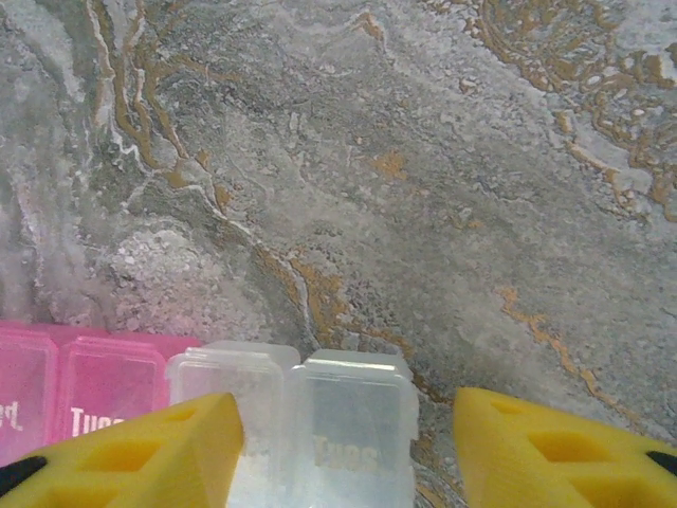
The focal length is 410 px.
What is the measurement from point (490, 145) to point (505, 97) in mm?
13

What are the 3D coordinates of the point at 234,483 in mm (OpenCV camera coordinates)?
(-25, 54, 97)

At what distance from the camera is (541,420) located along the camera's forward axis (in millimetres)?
74

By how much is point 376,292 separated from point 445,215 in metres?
0.028

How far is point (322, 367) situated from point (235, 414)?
0.022 meters

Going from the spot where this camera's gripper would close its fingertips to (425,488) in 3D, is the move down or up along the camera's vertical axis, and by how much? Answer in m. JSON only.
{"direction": "down", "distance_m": 0.027}

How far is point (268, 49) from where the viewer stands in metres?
0.117

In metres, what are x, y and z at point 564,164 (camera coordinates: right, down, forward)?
(0.058, -0.023, 0.106)

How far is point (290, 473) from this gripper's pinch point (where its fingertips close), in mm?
19

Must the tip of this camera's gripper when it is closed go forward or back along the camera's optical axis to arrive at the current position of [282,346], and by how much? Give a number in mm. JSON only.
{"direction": "forward", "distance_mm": 19}

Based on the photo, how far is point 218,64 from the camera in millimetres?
119

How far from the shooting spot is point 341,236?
11.4cm

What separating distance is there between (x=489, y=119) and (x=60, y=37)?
0.429 ft

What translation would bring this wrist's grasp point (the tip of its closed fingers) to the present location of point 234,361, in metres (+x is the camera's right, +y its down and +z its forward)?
(-0.025, -0.011, 0.001)

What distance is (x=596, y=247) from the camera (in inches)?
4.13

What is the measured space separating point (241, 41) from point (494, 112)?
2.91 inches

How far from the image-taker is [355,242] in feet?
0.372

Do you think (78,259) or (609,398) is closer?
(609,398)

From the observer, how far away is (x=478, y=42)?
0.109 metres

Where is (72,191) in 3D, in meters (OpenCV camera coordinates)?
(-0.082, -0.019, 0.125)

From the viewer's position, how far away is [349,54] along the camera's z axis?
114mm

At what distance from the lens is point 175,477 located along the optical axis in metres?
0.062

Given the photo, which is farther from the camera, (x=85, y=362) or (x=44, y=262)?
(x=44, y=262)

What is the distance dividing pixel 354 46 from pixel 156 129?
6.3 cm
